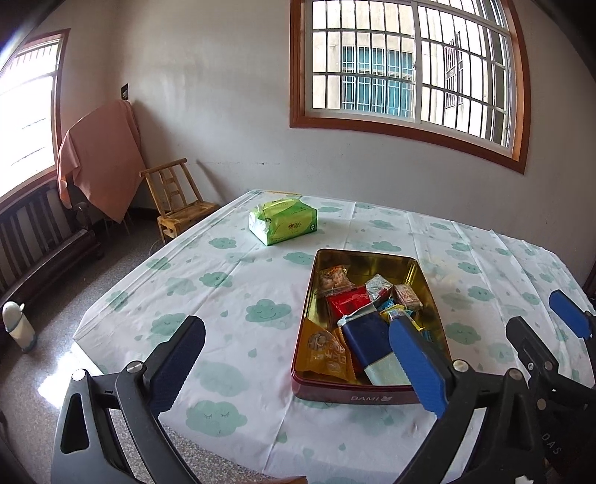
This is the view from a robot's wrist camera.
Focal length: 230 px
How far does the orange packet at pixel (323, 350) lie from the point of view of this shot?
About 23.7cm from the camera.
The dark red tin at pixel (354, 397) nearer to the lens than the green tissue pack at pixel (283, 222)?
yes
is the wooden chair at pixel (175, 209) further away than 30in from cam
yes
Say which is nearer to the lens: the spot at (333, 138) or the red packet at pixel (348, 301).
The red packet at pixel (348, 301), by the look of it.
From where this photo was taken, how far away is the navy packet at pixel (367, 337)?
About 24.3cm.
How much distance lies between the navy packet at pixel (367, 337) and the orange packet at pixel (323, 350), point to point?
Straight line: 5.3cm.
